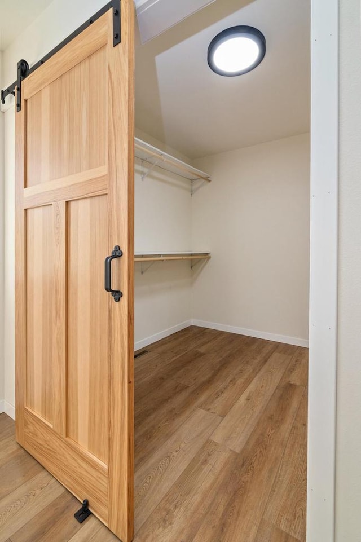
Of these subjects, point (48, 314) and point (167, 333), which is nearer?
point (48, 314)

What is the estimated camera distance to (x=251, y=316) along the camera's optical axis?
137 inches

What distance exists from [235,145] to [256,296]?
209 centimetres

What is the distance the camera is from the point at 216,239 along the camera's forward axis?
375cm

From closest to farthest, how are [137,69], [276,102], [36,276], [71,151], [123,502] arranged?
1. [123,502]
2. [71,151]
3. [36,276]
4. [137,69]
5. [276,102]

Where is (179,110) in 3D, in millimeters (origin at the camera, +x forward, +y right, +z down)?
(2527, -14, -1630)

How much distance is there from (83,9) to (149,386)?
2535mm

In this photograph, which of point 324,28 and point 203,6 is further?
point 203,6

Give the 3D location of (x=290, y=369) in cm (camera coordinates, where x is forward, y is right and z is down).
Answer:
(252, 112, 100)

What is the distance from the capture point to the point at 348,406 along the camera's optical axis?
0.64 m

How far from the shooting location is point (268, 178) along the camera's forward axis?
10.8 ft

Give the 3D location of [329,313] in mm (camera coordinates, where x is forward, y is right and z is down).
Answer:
(659, 396, 112)

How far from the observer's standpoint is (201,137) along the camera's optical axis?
3150 millimetres

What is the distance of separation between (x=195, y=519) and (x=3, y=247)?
6.46 ft

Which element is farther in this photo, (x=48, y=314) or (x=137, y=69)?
(x=137, y=69)

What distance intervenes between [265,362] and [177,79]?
2.81 meters

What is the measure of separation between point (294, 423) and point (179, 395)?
87 cm

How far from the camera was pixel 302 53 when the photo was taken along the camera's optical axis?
1.77 metres

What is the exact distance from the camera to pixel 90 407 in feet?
3.73

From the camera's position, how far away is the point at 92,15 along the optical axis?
1211 millimetres

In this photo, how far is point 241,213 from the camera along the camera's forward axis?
3518 mm

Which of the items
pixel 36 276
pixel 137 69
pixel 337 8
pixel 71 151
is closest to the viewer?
pixel 337 8

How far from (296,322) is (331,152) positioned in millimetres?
2906
